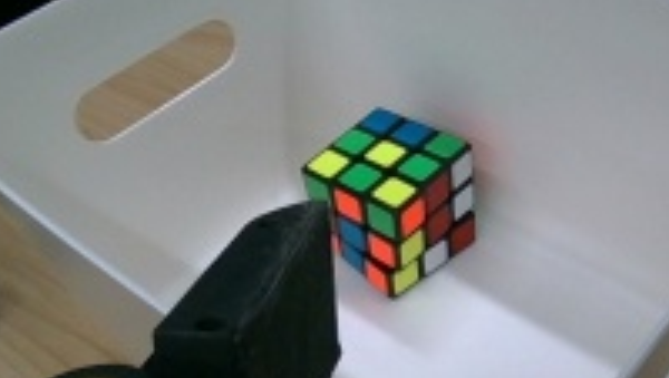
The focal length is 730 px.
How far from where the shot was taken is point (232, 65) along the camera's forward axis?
369 millimetres

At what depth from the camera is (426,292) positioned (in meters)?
0.34

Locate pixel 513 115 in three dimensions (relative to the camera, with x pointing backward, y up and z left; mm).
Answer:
(-317, 33, -80)

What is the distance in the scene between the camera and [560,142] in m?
0.30

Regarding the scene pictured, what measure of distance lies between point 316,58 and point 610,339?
20.2 cm

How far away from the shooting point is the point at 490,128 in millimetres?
333

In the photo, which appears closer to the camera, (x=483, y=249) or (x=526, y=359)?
(x=526, y=359)

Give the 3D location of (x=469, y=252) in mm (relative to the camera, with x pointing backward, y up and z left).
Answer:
(-355, -31, -67)

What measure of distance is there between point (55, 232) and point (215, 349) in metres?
0.15

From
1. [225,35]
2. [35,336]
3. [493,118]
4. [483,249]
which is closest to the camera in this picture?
[493,118]

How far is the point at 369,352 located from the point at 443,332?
1.35 inches

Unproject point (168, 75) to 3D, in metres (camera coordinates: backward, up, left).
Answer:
(-0.538, 0.078, 0.110)

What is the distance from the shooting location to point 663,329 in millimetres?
143

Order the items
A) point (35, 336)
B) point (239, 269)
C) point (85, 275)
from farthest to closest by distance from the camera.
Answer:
1. point (35, 336)
2. point (85, 275)
3. point (239, 269)

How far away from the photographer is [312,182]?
0.34 meters

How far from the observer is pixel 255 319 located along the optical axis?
7.7 centimetres

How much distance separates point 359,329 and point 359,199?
0.06 meters

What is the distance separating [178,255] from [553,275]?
0.612ft

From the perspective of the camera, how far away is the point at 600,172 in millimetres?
296

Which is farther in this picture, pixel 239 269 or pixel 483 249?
pixel 483 249

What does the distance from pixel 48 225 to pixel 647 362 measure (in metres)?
0.16

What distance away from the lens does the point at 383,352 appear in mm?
325
